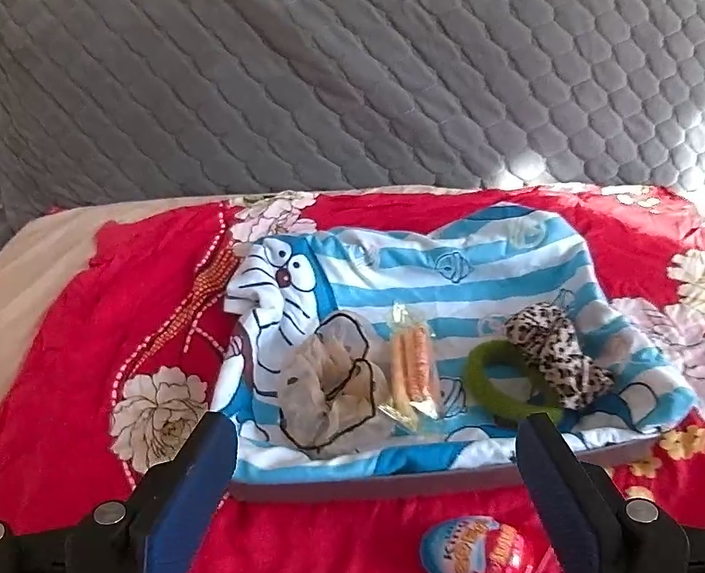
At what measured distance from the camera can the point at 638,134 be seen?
1.982 feet

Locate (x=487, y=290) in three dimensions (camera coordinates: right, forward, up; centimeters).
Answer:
(12.8, 42.4, -0.4)

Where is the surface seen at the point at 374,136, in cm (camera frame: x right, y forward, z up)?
(2.8, 60.8, 20.6)

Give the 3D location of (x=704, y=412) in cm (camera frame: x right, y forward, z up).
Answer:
(28.7, 28.4, -10.3)

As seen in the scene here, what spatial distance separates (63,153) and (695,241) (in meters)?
0.886

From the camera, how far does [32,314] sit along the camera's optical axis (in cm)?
42.9

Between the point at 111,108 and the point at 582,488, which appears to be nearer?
the point at 582,488

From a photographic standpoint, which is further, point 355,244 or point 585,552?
point 355,244

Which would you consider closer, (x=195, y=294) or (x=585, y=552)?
(x=585, y=552)

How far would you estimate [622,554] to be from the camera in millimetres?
60

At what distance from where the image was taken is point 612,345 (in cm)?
31.1

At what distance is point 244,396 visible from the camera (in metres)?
0.323

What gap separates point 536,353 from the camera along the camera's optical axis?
310 millimetres

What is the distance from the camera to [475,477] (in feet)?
0.875

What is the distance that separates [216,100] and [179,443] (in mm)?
450

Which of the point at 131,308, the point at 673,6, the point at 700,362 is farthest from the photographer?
the point at 673,6

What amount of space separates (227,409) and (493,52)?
54.9cm

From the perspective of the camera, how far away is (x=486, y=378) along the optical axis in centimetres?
32.8

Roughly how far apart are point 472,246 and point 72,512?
0.407 m

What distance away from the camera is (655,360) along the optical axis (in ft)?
0.915

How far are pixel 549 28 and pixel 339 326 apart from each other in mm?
515

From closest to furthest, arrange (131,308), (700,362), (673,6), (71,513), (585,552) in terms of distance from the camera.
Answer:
(585,552) < (71,513) < (700,362) < (131,308) < (673,6)

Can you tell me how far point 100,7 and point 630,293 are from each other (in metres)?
0.747
